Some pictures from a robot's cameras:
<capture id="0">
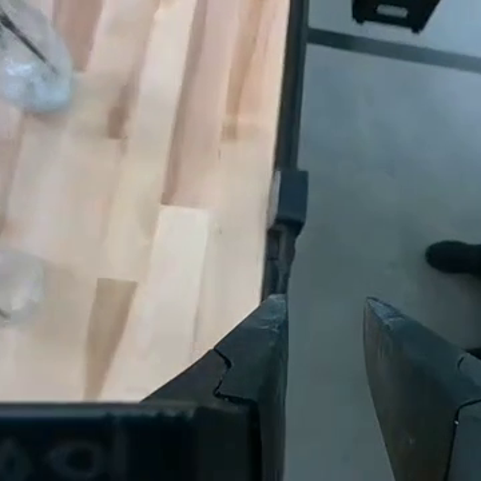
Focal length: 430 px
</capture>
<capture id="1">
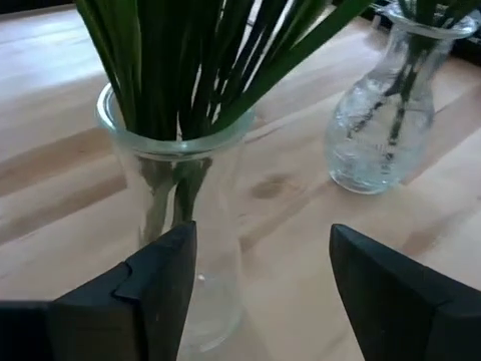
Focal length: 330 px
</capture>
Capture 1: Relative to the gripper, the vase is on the right.
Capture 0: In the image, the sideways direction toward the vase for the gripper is left.
